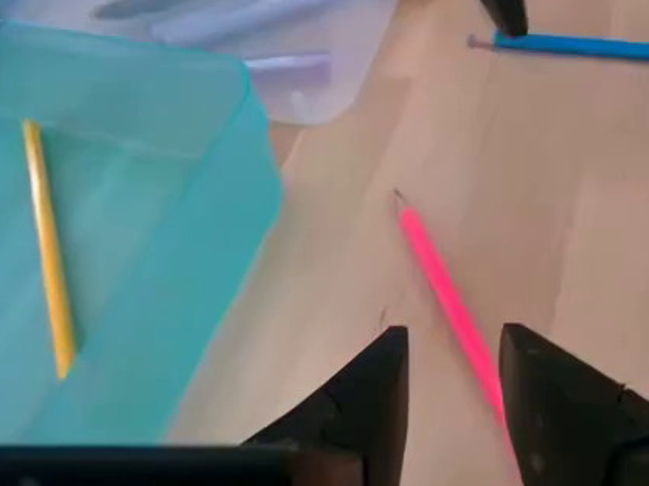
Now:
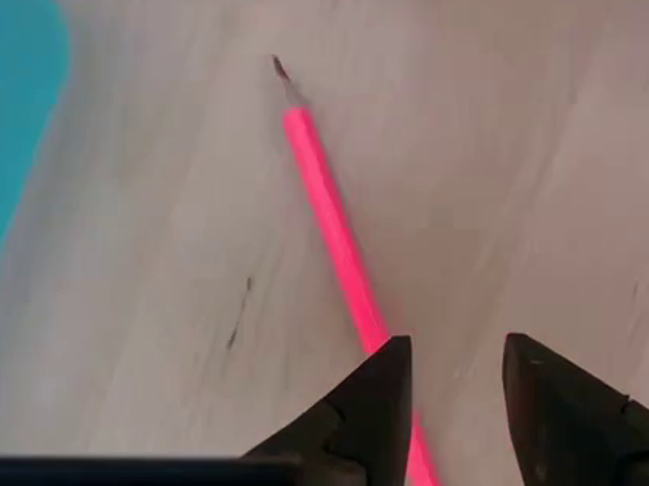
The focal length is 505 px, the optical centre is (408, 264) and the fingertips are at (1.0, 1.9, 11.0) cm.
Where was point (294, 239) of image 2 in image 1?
[411, 286]
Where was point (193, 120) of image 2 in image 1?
[349, 226]
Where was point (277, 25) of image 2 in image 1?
[396, 175]
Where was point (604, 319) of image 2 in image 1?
[637, 319]
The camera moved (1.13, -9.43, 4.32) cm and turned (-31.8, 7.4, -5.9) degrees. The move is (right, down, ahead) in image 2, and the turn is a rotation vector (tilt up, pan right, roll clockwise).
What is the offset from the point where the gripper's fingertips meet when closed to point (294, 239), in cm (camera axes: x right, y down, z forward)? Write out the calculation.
Same point in image 1: (411, 286)
Lens distortion: small
Without the rotation = (411, 286) rotated by (31.8, -7.4, 5.9) degrees = (353, -24)
Shift in y = -24 - 239 = -263 px
Pixels from centre = -24 - 264 = -288 px
Depth = (focal length * move down - pixels from centre * move ahead) / shift = (505 * (-9.43) - (-288) * 4.32) / (-263) = (-4762.15 - (-1244.16)) / (-263) = -3517.99 / (-263) = 13.4 cm
Right of the camera = (x - centre x) * depth / focal length = (294 - 408) * 13.4 / 505 = -3.0 cm
Down from the camera = (y - centre y) * depth / focal length = (239 - 264) * 13.4 / 505 = -0.7 cm
From the fingertips = (right, down, depth) - fingertips = (-3.0, -0.7, 13.4) - (1.0, 1.9, 11.0) = (-4.0, -2.6, 2.4) cm
If I closed now, would that point be between the fingertips? no
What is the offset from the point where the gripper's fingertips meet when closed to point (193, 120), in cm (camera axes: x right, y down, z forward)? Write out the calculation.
Same point in image 1: (349, 226)
Lens distortion: small
Without the rotation = (349, 226) rotated by (31.8, -7.4, 5.9) degrees = (280, -123)
Shift in y = -123 - 120 = -243 px
Pixels from centre = -123 - 264 = -387 px
Depth = (focal length * move down - pixels from centre * move ahead) / shift = (505 * (-9.43) - (-387) * 4.32) / (-243) = (-4762.15 - (-1671.84)) / (-243) = -3090.31 / (-243) = 12.7 cm
Right of the camera = (x - centre x) * depth / focal length = (193 - 408) * 12.7 / 505 = -5.4 cm
Down from the camera = (y - centre y) * depth / focal length = (120 - 264) * 12.7 / 505 = -3.6 cm
From the fingertips = (right, down, depth) - fingertips = (-5.4, -3.6, 12.7) - (1.0, 1.9, 11.0) = (-6.4, -5.5, 1.7) cm
If I closed now, would that point be between the fingertips? no
